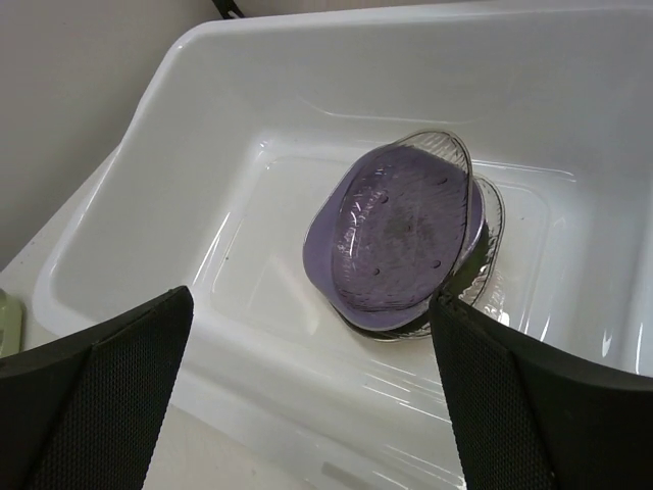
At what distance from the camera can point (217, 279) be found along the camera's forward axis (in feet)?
1.48

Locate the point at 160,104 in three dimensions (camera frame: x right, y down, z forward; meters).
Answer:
(-0.163, -0.144, 0.389)

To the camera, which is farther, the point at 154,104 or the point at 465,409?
the point at 154,104

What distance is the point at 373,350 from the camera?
0.35 meters

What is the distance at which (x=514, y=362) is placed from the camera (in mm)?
82

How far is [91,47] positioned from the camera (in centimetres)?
57.7

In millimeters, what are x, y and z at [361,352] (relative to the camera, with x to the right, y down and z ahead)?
(31, 91, 359)

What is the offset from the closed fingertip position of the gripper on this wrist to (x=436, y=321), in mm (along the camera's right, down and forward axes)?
(45, 8, -9)

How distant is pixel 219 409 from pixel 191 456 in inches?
7.85

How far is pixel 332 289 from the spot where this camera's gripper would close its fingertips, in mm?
185

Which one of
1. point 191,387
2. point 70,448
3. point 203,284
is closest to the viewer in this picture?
point 70,448

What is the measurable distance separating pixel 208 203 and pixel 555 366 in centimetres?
43.5

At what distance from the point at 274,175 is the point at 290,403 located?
25.8 cm

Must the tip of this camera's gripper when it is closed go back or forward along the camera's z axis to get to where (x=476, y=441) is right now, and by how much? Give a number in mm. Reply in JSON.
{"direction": "back", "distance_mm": 47}

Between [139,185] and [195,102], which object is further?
[195,102]

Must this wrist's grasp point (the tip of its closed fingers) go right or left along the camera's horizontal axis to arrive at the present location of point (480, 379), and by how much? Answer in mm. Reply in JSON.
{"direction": "right", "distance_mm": 45}

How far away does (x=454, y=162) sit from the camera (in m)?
0.30

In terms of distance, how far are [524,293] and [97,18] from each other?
65.5 cm

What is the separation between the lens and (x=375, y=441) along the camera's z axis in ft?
1.07

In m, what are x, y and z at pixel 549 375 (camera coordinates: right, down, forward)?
(0.040, 0.022, 0.071)

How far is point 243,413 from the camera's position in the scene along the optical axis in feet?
0.74

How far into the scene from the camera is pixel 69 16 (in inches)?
21.31

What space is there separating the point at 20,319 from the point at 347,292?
501 millimetres

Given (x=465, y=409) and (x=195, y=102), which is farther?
(x=195, y=102)

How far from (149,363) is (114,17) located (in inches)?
25.48

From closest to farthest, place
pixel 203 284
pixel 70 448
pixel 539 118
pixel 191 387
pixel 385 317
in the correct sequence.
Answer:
pixel 70 448
pixel 191 387
pixel 385 317
pixel 539 118
pixel 203 284

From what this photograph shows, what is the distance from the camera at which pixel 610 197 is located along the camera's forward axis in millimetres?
302
